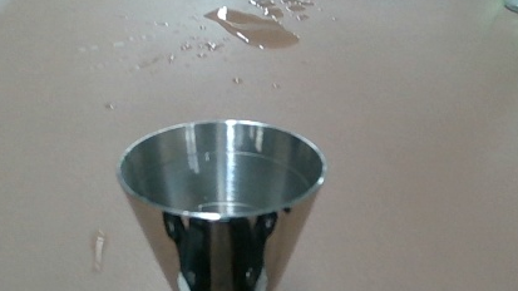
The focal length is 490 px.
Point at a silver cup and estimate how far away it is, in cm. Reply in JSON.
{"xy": [221, 192], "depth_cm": 13.5}
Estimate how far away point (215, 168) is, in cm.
13.4
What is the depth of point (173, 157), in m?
0.129
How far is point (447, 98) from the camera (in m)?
0.431
